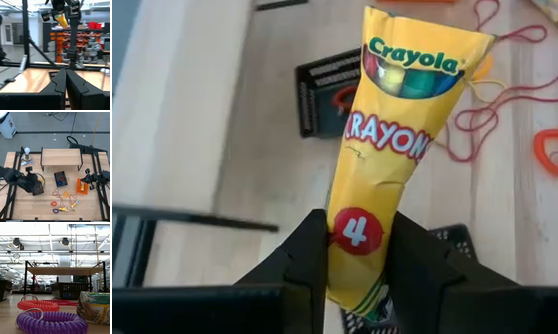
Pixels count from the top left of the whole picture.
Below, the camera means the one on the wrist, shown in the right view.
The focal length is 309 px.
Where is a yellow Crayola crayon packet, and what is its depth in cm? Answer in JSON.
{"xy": [392, 155], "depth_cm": 8.4}
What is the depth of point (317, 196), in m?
0.440
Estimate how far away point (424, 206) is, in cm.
39.0
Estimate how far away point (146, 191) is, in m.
0.352
